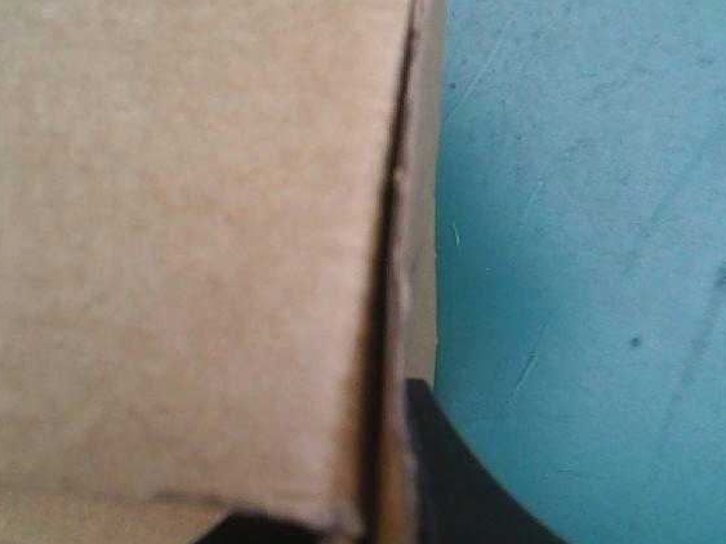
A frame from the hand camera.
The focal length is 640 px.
How far is the spot at (x=708, y=50) from where the picture was taken, in cm? Number only.
21.5
How far is the faintly scratched teal-green cover seen at (x=605, y=235) from where the picture was taken, in cm? Number only.
22.6
How far is the spot at (x=580, y=186) from where the picture was taken, in cm? Number only.
22.6
How far is the spot at (x=556, y=289) from where the picture was taken, in cm? Number only.
23.2
How far is the spot at (x=449, y=21) from where the picture was taken, in cm? Number only.
22.7
